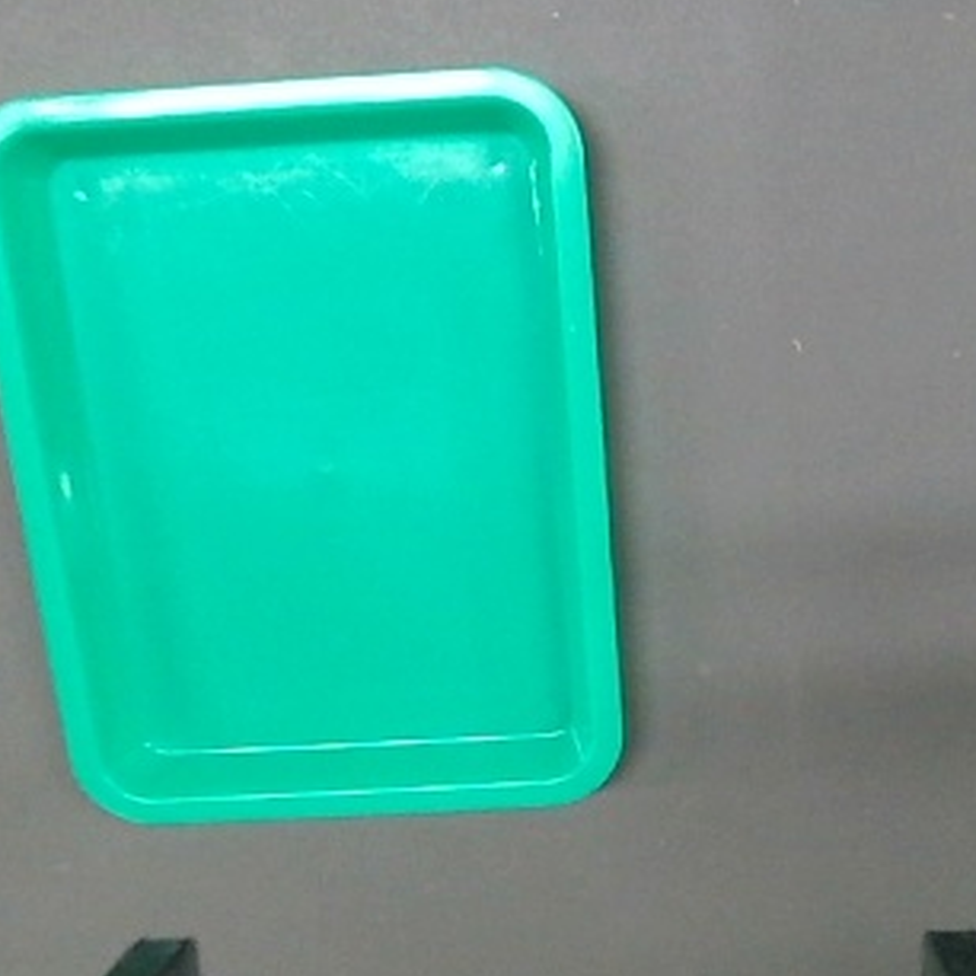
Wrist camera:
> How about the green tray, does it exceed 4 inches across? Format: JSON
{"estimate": true}
